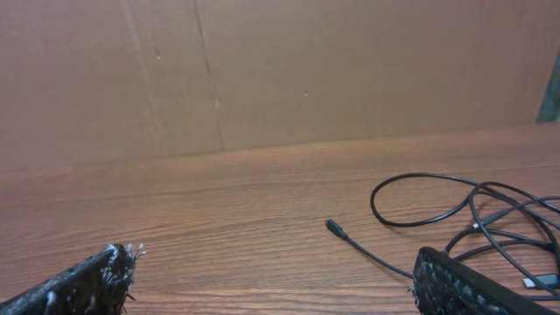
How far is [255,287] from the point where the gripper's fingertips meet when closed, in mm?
238

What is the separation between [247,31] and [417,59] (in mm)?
335

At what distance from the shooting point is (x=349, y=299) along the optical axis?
0.913ft

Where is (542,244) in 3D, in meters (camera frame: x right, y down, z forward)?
(0.286, 0.095, 0.304)

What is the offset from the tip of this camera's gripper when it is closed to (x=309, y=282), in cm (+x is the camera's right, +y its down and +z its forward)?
(3.4, 10.0, 20.8)

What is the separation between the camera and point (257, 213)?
0.427 metres

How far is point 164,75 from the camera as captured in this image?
0.594 m

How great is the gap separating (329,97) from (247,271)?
1.295 ft

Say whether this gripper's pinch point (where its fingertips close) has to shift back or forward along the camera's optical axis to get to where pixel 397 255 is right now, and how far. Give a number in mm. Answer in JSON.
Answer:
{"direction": "forward", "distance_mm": 227}

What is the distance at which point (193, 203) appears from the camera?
0.472 metres

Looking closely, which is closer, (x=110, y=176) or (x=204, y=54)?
(x=204, y=54)

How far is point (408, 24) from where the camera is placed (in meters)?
0.523

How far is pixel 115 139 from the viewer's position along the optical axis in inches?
26.13

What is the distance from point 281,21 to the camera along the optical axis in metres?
0.536

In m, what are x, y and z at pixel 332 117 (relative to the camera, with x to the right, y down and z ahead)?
(0.117, -0.083, 0.610)

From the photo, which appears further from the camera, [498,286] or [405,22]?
[405,22]

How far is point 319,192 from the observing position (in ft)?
1.494

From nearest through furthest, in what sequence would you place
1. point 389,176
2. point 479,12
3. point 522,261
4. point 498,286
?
point 498,286, point 522,261, point 389,176, point 479,12

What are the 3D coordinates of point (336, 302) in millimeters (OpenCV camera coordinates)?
(58, 144, 278)

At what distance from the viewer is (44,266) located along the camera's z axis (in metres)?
0.377

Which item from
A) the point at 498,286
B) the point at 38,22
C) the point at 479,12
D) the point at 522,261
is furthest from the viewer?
the point at 38,22

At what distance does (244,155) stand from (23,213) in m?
0.419

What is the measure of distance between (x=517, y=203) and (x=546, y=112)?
0.354 meters

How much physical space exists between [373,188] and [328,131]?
209mm

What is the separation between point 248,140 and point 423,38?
0.405 meters

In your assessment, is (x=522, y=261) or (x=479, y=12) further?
(x=479, y=12)

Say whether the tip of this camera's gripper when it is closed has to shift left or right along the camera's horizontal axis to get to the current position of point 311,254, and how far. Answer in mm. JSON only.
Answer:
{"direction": "right", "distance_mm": 40}
